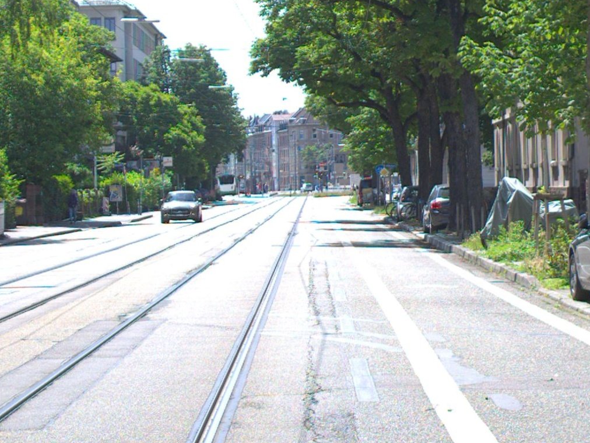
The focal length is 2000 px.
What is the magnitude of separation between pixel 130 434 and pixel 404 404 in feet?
6.66

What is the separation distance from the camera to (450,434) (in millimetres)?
11451

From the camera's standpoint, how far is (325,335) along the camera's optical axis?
18.8 meters

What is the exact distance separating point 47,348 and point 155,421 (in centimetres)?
570

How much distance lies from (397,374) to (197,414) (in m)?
2.69

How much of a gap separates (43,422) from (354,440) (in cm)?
212

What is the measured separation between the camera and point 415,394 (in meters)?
13.5

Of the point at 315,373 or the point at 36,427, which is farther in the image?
the point at 315,373

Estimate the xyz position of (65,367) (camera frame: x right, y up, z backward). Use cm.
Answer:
(-183, -115, -1596)

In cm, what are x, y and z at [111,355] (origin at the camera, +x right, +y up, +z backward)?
(-157, -113, -1705)

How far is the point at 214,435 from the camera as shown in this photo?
11922 millimetres

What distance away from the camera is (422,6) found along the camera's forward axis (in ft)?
187

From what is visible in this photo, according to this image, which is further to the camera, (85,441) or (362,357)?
(362,357)

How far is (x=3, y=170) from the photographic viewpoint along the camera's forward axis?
243ft

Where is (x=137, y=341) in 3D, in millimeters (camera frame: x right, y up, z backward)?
(-1444, -1093, -18354)

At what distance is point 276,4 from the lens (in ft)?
240

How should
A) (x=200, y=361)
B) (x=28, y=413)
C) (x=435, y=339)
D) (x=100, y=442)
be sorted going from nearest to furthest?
(x=100, y=442) → (x=28, y=413) → (x=200, y=361) → (x=435, y=339)

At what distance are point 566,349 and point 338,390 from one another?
3.92 m

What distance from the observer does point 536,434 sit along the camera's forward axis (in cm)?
1143

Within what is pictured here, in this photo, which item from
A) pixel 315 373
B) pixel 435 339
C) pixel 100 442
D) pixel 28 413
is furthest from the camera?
pixel 435 339

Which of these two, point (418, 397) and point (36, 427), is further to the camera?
point (418, 397)

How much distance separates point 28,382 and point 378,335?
4685 mm

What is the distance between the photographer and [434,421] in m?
12.0
